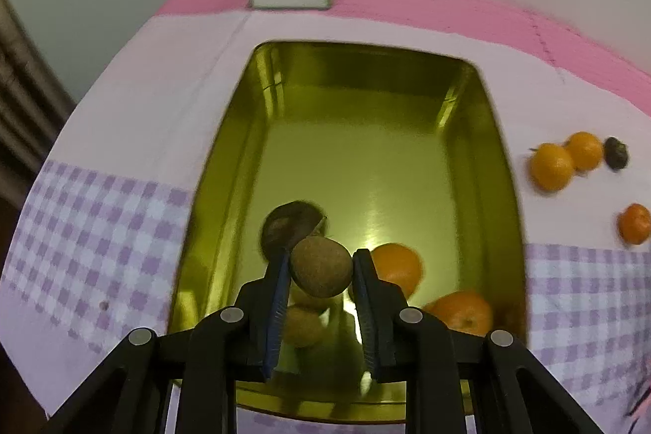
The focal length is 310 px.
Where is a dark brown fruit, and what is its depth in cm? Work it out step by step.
Pixel: (294, 221)
Edges: (260, 239), (320, 210)
Span in the image = sqrt((320 - 260)^2 + (239 - 210)^2) = 67 px
Real span: about 3.7 cm
Distance = focal length * real span / span in the image = 310 * 3.7 / 67 = 17.1 cm
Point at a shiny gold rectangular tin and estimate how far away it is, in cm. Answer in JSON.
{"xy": [388, 138], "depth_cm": 22.5}
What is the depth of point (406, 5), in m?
0.335
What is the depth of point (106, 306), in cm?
16.2
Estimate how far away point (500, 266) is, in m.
0.151
